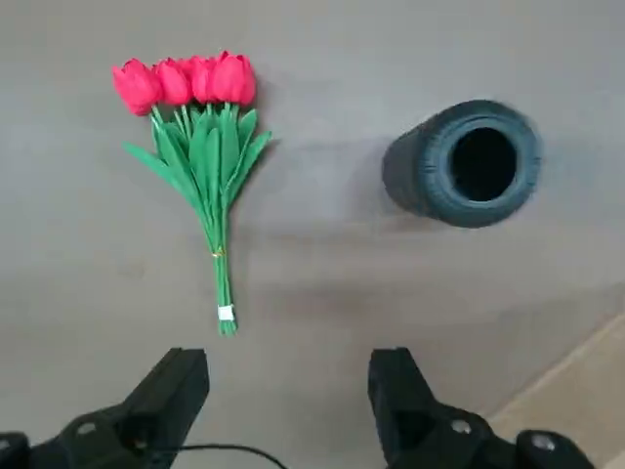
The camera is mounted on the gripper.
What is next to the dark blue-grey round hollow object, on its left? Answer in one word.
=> Tulips
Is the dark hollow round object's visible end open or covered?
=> Open
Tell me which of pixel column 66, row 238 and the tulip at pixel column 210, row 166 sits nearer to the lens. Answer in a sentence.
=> I'd say the tulip at pixel column 210, row 166.
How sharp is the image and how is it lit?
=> The image is slightly soft, with diffuse, even lighting and faint shadows.
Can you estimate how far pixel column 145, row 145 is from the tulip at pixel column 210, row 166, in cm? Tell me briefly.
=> Somewhere around 12.2 cm.
